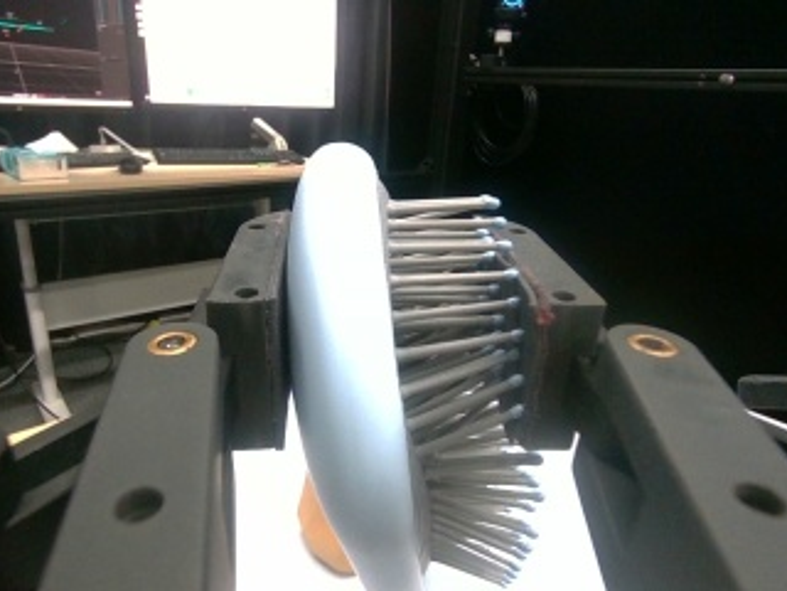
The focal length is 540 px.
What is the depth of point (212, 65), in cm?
160.5
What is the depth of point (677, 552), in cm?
5.4
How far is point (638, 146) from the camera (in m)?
1.238
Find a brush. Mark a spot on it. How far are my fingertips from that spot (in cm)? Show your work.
Where the fingertips would meet: pixel (378, 273), depth ~ 10.8 cm
Brush: pixel (367, 375), depth ~ 7.9 cm
Ahead = object depth - fingertip depth = 7.9 - 10.8 = -2.9 cm
Right of the fingertips ~ -0.3 cm
Down from the fingertips ~ 1.6 cm
Total distance = sqrt(ahead**2 + right**2 + down**2) = sqrt((-2.9)**2 + (-0.3)**2 + 1.6**2) = 3.3 cm
